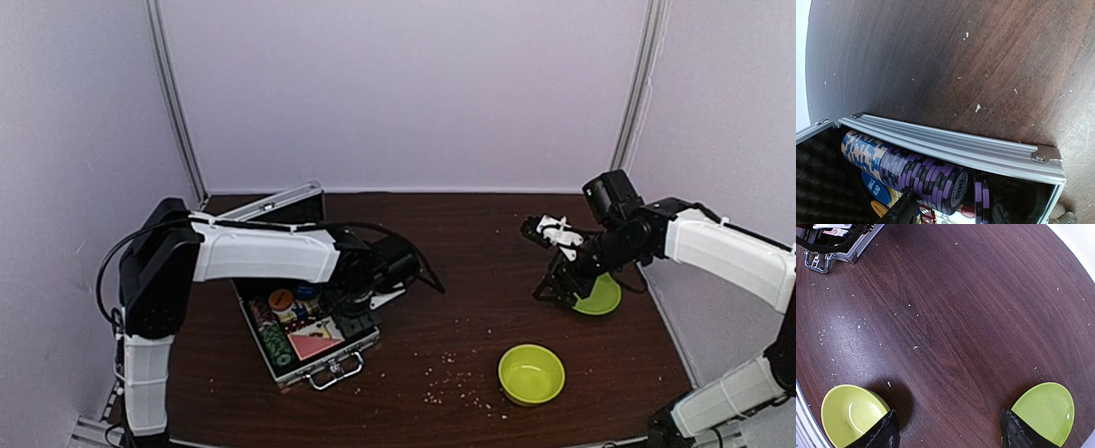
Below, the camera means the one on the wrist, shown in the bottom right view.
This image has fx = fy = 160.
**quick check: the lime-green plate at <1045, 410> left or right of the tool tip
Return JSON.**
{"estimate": "right"}

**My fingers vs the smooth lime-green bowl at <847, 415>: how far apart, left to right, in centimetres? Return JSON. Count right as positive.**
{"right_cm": -15.9}

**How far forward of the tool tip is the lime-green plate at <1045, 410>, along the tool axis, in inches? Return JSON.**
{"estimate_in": 3.3}

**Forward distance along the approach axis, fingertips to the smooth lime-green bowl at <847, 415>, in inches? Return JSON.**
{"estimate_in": 2.5}

